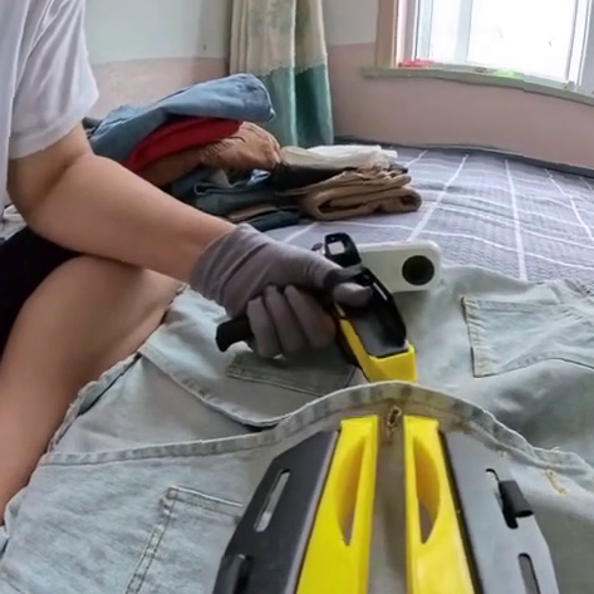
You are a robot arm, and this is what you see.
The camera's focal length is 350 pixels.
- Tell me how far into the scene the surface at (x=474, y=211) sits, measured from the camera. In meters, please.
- 0.881 m
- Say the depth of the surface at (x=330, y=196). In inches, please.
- 33.2 in
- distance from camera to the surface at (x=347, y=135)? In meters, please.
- 2.134 m
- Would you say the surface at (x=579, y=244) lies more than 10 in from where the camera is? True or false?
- True
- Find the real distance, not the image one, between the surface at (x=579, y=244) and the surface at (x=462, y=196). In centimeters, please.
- 39.3 cm
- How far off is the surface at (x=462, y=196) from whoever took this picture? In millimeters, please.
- 1017 mm
